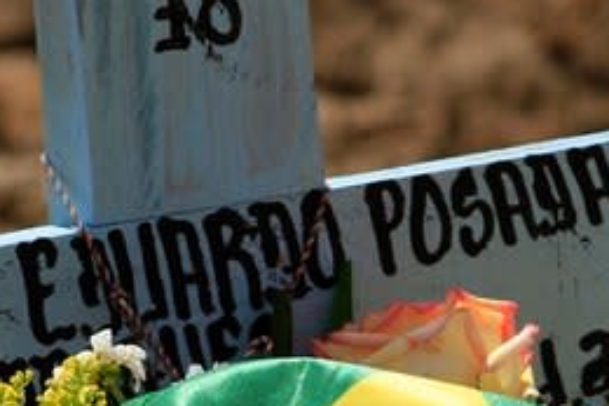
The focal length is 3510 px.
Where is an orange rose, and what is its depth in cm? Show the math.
Location: (443, 341)
Edges: (317, 339), (535, 346)
Size in pixels = sqrt((535 - 317)^2 + (346 - 339)^2) = 218 px
Physical size: about 6.6 cm
Distance = focal length * physical size / size in pixels = 3510 * 6.6 / 218 = 106.3 cm
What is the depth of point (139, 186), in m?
1.076
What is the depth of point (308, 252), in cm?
109.7
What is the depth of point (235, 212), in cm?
109.0
